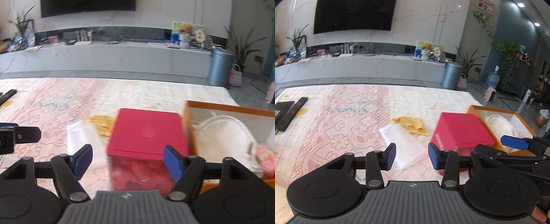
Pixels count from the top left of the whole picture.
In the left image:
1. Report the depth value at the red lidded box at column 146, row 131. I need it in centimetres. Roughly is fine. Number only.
27
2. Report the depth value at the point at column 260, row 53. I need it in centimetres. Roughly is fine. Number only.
181
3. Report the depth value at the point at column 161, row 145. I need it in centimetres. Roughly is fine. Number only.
24
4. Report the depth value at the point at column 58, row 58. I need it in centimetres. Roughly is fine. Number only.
177
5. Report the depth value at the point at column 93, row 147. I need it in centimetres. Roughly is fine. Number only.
38
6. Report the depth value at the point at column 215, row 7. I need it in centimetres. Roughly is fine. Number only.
157
